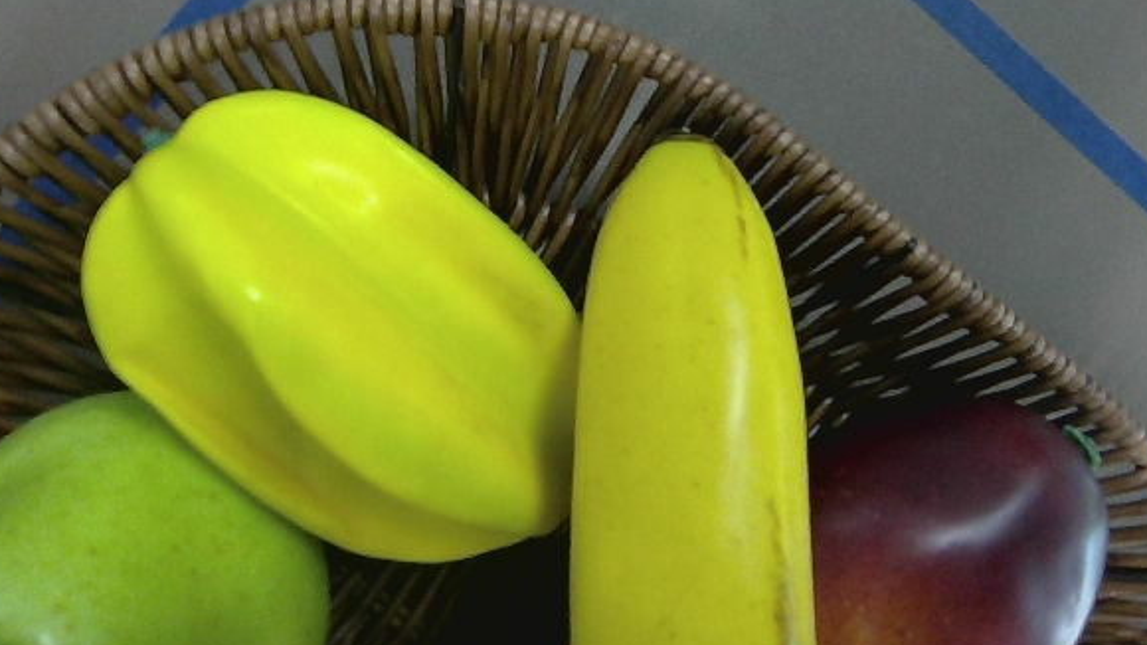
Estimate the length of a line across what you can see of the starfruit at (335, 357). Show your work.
Real size ≈ 6.2 cm
Edge pixels: (233, 477), (474, 196)
Size in pixels = √((474 - 233)² + (477 - 196)²) = 370 px
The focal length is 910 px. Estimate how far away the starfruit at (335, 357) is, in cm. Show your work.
Distance from the camera = focal length × real size / size in pixels = 910 × 6.2 / 370 = 15.2 cm
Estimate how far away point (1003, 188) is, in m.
0.235
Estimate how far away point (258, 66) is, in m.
0.179
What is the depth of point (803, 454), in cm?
14.4
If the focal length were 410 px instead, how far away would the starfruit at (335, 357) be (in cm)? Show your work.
Distance from the camera = focal length × real size / size in pixels = 410 × 6.2 / 370 = 6.9 cm
